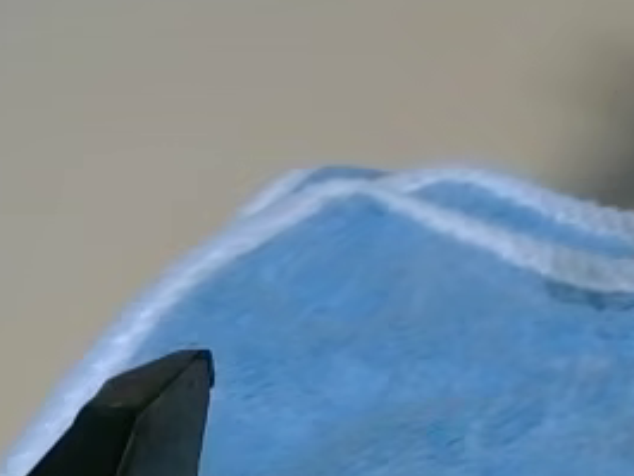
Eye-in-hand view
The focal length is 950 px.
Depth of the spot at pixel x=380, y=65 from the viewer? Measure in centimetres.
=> Around 37.1 centimetres.
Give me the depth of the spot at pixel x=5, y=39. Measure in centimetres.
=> Around 39.7 centimetres.
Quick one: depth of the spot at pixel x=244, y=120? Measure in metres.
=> I'd say 0.348 metres.
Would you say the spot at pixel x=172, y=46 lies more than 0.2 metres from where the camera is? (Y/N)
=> Y
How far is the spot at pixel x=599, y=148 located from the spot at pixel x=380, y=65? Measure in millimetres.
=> 94 millimetres or so.
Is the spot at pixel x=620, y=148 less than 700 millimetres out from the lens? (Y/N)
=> Y
